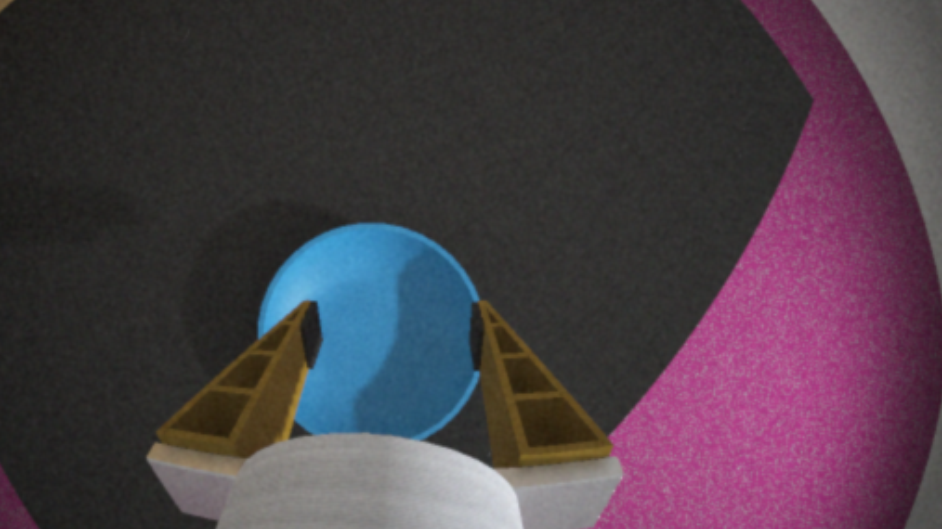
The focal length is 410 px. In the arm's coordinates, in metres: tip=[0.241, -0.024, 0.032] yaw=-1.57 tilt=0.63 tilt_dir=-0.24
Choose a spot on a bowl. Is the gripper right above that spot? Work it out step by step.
Bowl: at (379, 331)
Going straight down, the gripper lands at: (380, 327)
Error right in the picture ≈ -0.001 m
Error up in the picture ≈ -0.002 m
Picture right, in the arm's axes = (cos(yaw), sin(yaw)) = (cos(-1.57), sin(-1.57)) = (0.001, -1.000)
Picture up, in the arm's axes = (-sin(yaw), cos(yaw)) = (1.000, 0.001)
Move = error right × picture right + error up × picture up = -0.001 × (0.001, -1.000) + (-0.002) × (1.000, 0.001) = (-0.002, 0.001) m
Target = tip + move = (0.241, -0.024) + (-0.002, 0.001) = (0.239, -0.023) m
Length of the move = √((-0.002)² + 0.001²) = 0.002 m
Lined up (within 0.02 m)? 0.002 < 0.02, so yes
